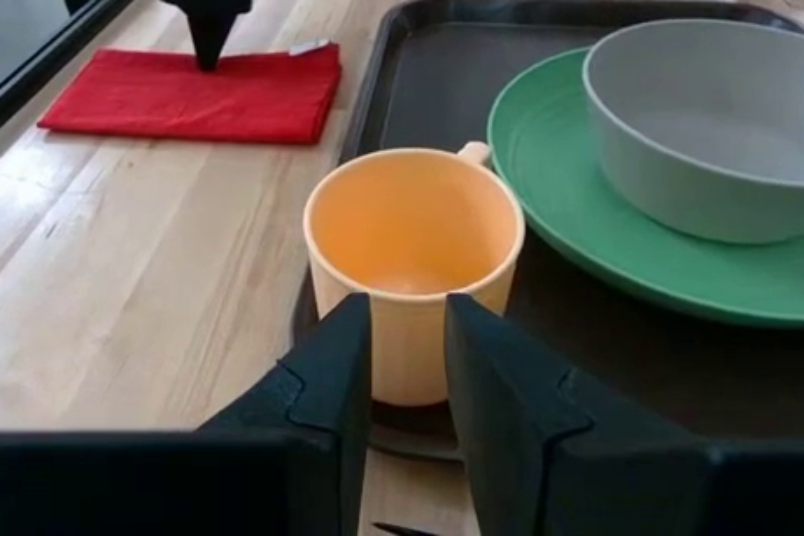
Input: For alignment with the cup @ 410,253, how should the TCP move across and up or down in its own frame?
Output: 1.3 centimeters right; 5.4 centimeters down
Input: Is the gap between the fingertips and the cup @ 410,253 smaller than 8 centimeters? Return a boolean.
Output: false
